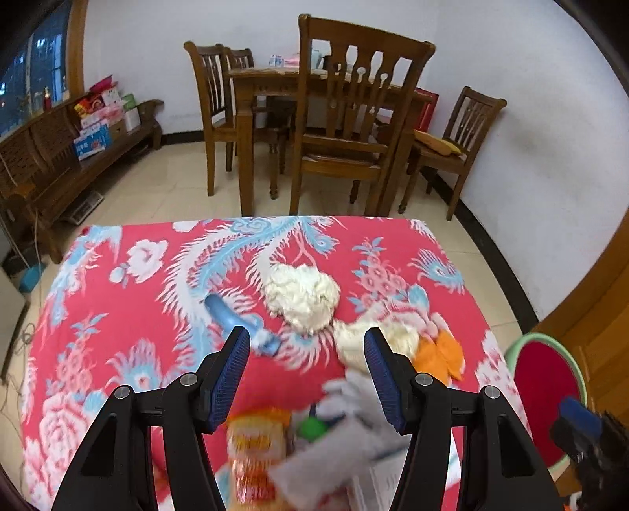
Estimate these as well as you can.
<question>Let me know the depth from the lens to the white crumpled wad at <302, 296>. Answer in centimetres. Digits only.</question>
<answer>19.0</answer>
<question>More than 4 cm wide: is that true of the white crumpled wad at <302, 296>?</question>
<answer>yep</answer>
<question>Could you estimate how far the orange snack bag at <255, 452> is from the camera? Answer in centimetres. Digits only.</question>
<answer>12.1</answer>
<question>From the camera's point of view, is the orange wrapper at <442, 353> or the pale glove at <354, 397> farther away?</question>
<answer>orange wrapper</answer>
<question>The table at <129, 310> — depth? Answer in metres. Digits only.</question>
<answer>0.198</answer>
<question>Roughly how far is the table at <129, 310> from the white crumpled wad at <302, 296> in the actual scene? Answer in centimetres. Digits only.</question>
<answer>18.2</answer>
